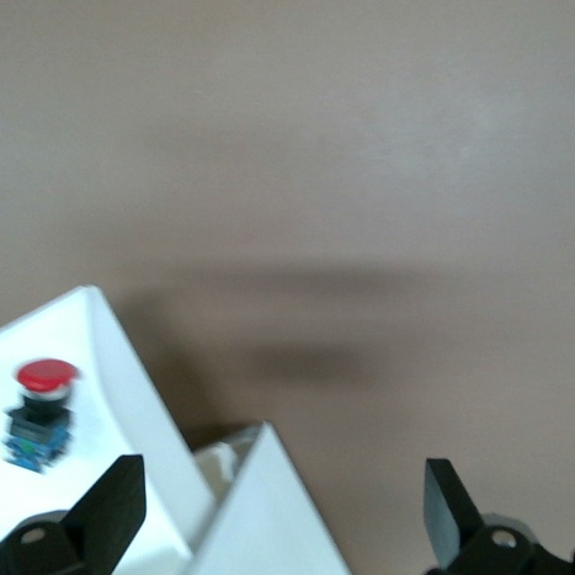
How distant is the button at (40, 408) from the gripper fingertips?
About 275 mm

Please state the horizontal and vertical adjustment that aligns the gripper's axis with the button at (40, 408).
Left: 197 mm / down: 45 mm

